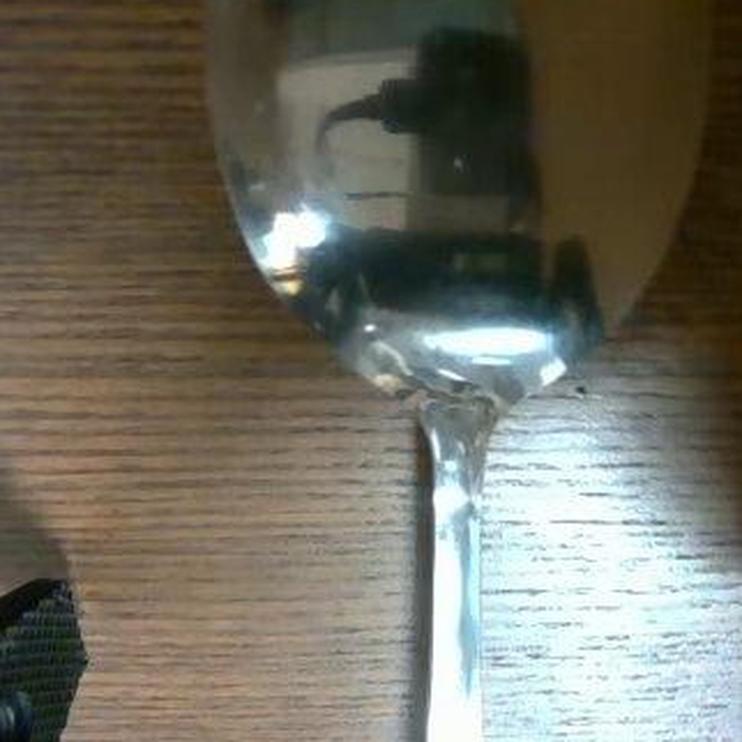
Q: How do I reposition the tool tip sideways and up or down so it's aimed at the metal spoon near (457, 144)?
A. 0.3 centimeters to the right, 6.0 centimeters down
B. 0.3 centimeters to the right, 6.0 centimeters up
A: B. 0.3 centimeters to the right, 6.0 centimeters up
